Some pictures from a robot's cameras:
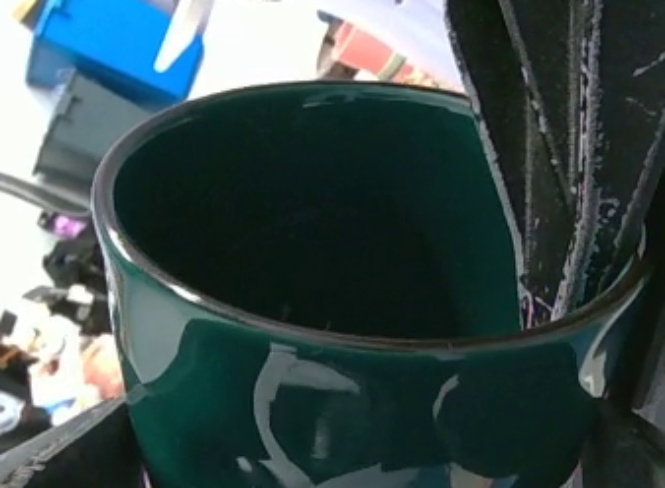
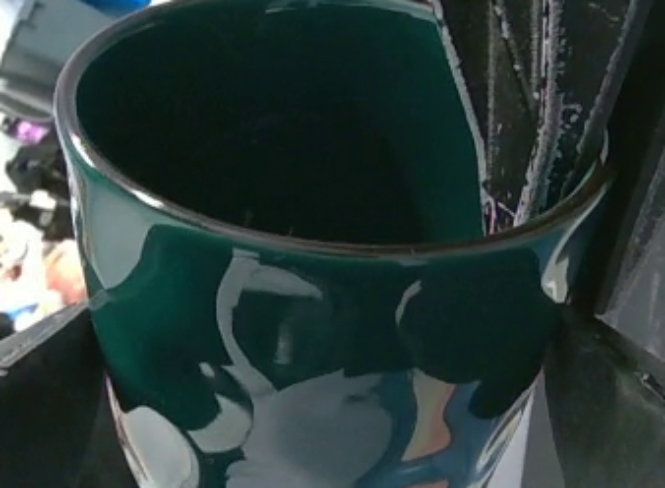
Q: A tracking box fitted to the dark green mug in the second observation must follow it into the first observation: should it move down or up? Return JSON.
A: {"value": "down"}
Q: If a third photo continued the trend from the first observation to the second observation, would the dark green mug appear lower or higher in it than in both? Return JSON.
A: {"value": "higher"}
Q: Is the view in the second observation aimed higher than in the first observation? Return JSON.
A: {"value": "no"}
